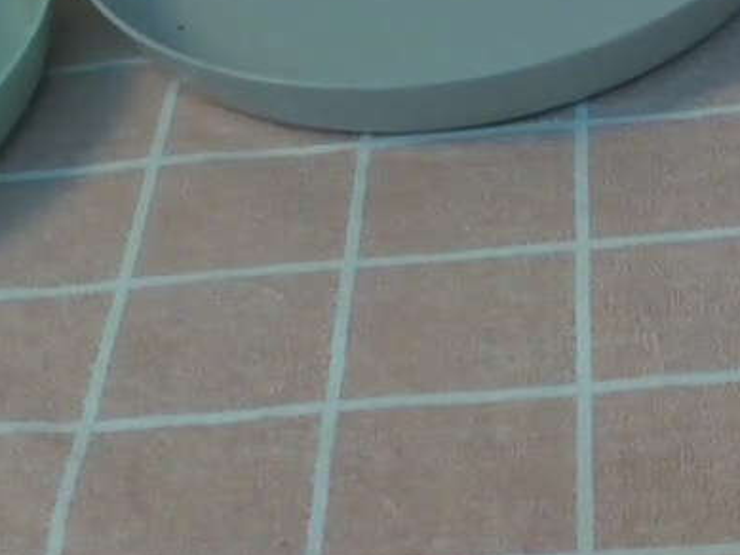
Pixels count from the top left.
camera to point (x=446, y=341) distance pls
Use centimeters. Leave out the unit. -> 33.5
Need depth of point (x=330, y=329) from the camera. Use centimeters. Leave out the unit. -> 34.3
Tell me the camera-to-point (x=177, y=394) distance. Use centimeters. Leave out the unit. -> 33.8
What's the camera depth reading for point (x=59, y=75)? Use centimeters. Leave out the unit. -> 42.7
